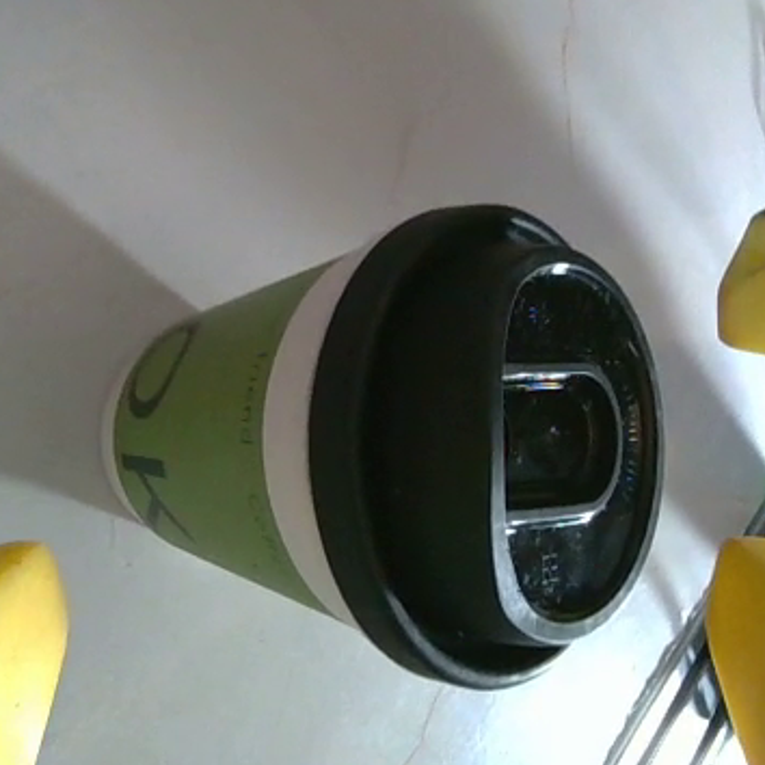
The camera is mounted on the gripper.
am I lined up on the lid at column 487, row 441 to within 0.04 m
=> Yes.
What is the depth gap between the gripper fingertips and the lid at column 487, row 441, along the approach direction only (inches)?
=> 1.4
